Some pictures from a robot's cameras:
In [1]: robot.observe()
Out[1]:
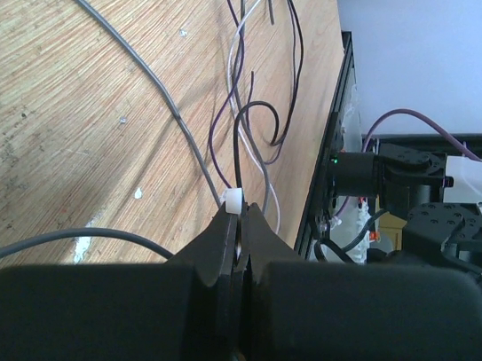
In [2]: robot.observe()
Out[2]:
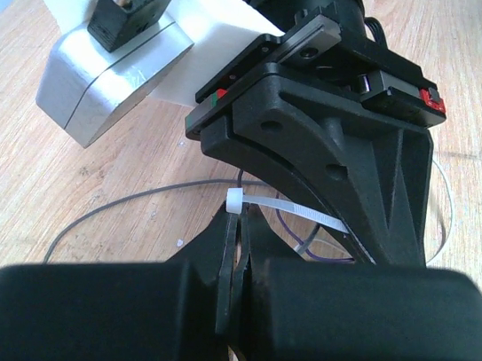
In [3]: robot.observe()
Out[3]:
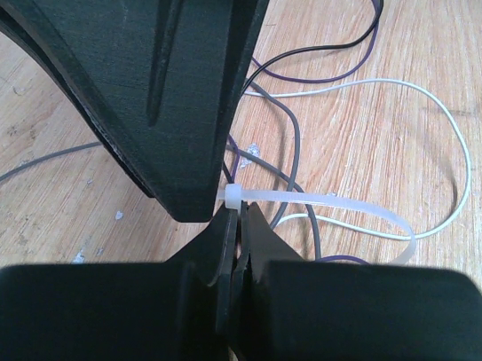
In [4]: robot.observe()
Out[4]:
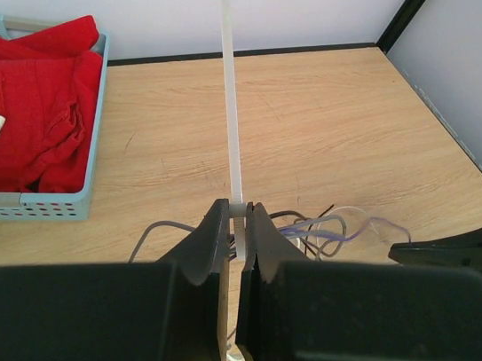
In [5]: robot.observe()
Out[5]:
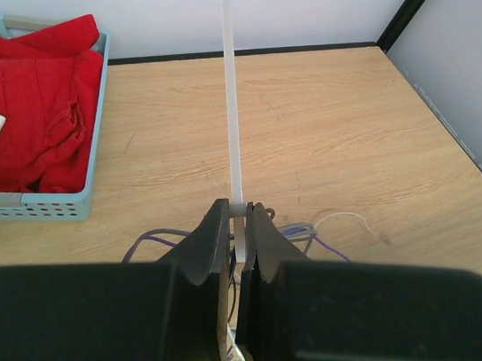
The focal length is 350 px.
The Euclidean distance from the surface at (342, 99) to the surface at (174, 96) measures 33.6cm.
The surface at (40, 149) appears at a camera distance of 42.6cm.
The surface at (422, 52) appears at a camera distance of 81.6cm.
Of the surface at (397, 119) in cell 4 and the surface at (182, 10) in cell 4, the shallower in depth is the surface at (182, 10) in cell 4.
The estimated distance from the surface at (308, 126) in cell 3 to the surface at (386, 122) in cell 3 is 4.5cm.
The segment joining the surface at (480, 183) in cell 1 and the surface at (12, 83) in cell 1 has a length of 43.2cm.
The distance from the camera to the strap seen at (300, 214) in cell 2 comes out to 14.5cm.
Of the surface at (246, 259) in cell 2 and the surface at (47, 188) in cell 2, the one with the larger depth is the surface at (47, 188) in cell 2.
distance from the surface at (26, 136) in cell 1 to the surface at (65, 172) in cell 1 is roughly 1.9cm
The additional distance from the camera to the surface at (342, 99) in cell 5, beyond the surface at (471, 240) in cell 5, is 11.0cm.
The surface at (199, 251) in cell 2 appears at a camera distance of 9.0cm.
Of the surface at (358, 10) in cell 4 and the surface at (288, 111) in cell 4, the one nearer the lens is the surface at (288, 111) in cell 4.
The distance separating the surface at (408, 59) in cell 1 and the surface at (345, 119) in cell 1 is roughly 18.7cm.
